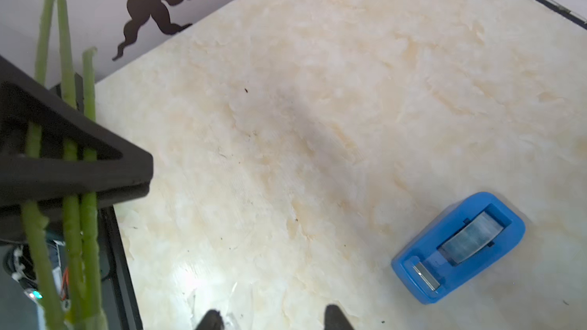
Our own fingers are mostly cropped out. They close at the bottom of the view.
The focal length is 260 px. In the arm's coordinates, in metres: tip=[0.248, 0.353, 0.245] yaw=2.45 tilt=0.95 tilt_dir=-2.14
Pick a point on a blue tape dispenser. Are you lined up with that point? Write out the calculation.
Blue tape dispenser: pixel (458, 246)
Going straight down, the gripper lands at: (309, 320)
Gap right in the image ≈ 0.148 m
Gap up in the image ≈ 0.061 m
Image right, in the arm's axes = (cos(yaw), sin(yaw)) = (cos(2.45), sin(2.45)) = (-0.770, 0.638)
Image up, in the arm's axes = (-sin(yaw), cos(yaw)) = (-0.638, -0.770)
Move = gap right × image right + gap up × image up = 0.148 × (-0.770, 0.638) + 0.061 × (-0.638, -0.770) = (-0.153, 0.047) m
New position = tip + move = (0.248, 0.353) + (-0.153, 0.047) = (0.095, 0.400) m
Length of the move = √((-0.153)² + 0.047²) = 0.160 m
Lined up (within 0.02 m)? 0.160 ≥ 0.02, so no
